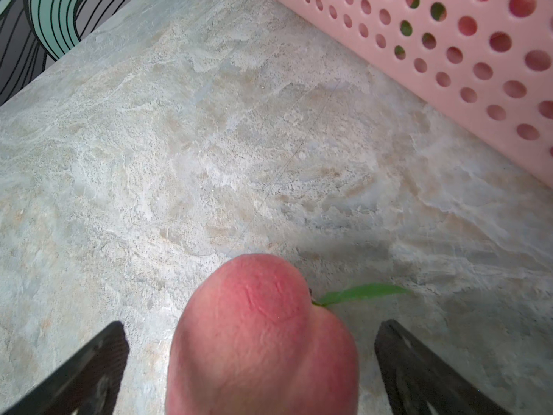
How should I move — left/right, up/down — so the gripper aims at the pink basket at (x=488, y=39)? Right 10.0 centimetres and up 9.3 centimetres
Estimate how far from the lens the pink basket is. 10.7 centimetres
